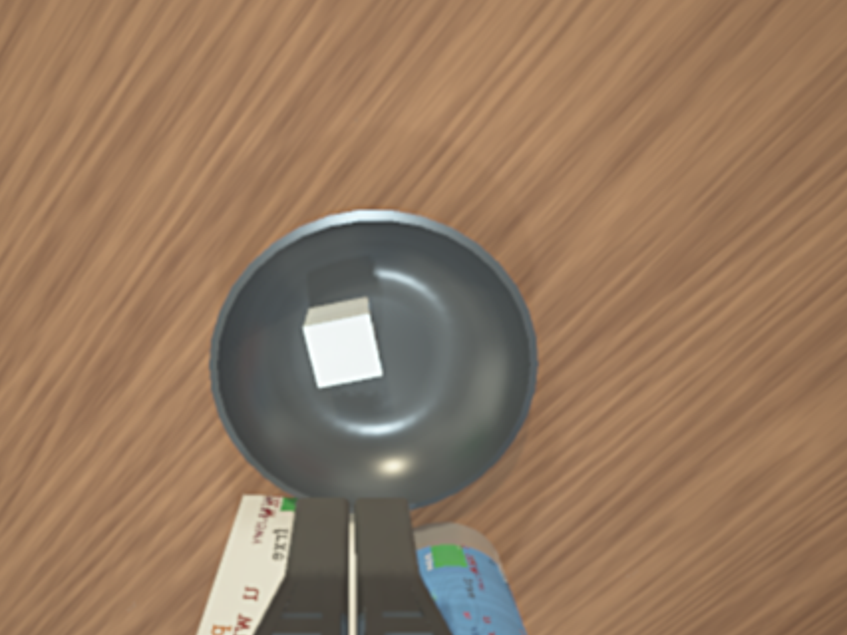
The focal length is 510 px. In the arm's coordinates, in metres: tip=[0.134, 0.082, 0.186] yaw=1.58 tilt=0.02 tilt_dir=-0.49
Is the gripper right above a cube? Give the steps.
Cube: at (342, 343)
Spot straight below the gripper: (353, 333)
Error right in the picture ~ -0.004 m
Error up in the picture ~ -0.004 m
Picture right, in the arm's axes = (cos(yaw), sin(yaw)) = (cos(1.58), sin(1.58)) = (-0.009, 1.000)
Picture up, in the arm's axes = (-sin(yaw), cos(yaw)) = (-1.000, -0.009)
Move = error right * picture right + error up * picture up = -0.004 * (-0.009, 1.000) + (-0.004) * (-1.000, -0.009) = (0.004, -0.004) m
Goal = tip + move = (0.134, 0.082) + (0.004, -0.004) = (0.138, 0.078) m
Length of the move = sqrt(0.004**2 + (-0.004)**2) = 0.006 m
Lined up (within 0.02 m)? 0.006 < 0.02, so yes
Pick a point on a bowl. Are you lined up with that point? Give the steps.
Bowl: at (426, 347)
Spot straight below the gripper: (353, 333)
Error right in the picture ~ 0.030 m
Error up in the picture ~ -0.015 m
Picture right, in the arm's axes = (cos(yaw), sin(yaw)) = (cos(1.58), sin(1.58)) = (-0.009, 1.000)
Picture up, in the arm's axes = (-sin(yaw), cos(yaw)) = (-1.000, -0.009)
Move = error right * picture right + error up * picture up = 0.030 * (-0.009, 1.000) + (-0.015) * (-1.000, -0.009) = (0.015, 0.030) m
Goal = tip + move = (0.134, 0.082) + (0.015, 0.030) = (0.149, 0.112) m
Length of the move = sqrt(0.015**2 + 0.030**2) = 0.034 m
Lined up (within 0.02 m)? 0.034 >= 0.02, so no
